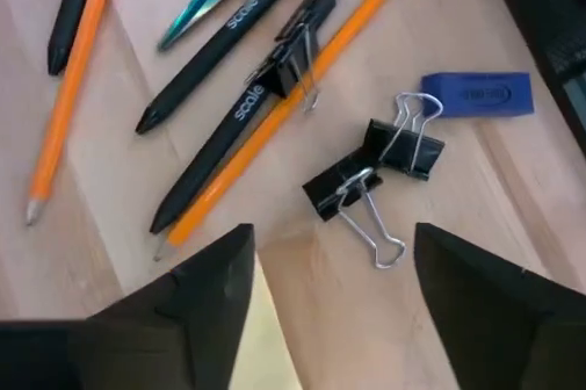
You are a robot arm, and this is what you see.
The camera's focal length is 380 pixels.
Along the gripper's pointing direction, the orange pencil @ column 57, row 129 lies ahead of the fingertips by 7.3 cm.
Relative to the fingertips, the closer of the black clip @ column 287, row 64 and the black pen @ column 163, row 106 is the black clip.
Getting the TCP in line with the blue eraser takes 6.8 cm right and 3.2 cm up.
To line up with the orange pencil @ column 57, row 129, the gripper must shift left.
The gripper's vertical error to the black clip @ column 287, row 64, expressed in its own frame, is 4.6 cm up.
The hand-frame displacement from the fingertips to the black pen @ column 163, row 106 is 7.6 cm left, 2.7 cm up and 7.6 cm forward.
